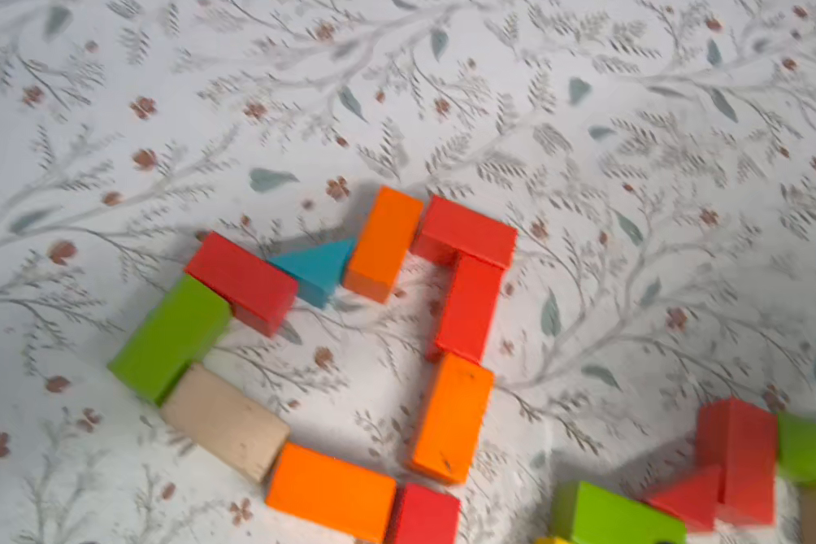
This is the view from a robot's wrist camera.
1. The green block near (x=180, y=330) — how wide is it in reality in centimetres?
3.3 centimeters
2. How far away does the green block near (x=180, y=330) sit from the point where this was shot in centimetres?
28.6 centimeters
